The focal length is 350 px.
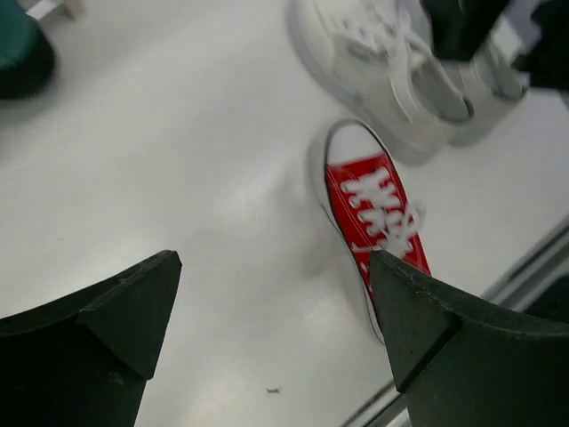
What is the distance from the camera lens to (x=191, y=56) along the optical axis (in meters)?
0.37

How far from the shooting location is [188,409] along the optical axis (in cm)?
32.0

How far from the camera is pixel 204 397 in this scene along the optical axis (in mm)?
324

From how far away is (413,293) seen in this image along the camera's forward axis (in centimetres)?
9.9

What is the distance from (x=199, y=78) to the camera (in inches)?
14.51

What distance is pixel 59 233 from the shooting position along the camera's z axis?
31.8 cm

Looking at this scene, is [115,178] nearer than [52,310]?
No

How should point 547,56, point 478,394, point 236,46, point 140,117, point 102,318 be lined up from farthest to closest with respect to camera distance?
point 236,46
point 140,117
point 547,56
point 102,318
point 478,394

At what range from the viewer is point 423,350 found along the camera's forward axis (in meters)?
0.09

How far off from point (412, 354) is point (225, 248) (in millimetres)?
267

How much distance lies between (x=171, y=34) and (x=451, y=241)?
388mm

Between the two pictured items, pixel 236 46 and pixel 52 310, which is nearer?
pixel 52 310

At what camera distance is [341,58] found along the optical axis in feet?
1.18

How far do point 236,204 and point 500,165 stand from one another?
0.33 metres

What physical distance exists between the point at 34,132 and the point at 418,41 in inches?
14.89

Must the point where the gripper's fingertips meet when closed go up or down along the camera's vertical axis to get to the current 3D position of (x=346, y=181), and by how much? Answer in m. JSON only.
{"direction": "up", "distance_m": 0.052}

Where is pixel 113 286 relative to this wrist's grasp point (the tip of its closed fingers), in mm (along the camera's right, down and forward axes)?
(-45, 4, -48)

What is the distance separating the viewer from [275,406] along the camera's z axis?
33.6 centimetres

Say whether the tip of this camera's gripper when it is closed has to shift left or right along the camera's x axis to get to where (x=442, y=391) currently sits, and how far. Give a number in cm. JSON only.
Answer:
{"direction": "right", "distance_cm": 4.3}

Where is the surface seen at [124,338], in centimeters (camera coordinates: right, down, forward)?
(-4.8, 3.5, 10.1)

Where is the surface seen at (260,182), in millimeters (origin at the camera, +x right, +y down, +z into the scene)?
(-28, -37, 366)

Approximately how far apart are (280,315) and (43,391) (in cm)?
29.2

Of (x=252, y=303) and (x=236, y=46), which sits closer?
(x=252, y=303)

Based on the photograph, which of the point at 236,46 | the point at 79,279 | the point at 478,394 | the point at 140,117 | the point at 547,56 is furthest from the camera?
the point at 236,46

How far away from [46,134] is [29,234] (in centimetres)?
9.6

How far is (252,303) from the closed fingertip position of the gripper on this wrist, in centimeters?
21.0

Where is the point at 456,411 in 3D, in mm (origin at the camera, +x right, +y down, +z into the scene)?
(38, 44, 78)
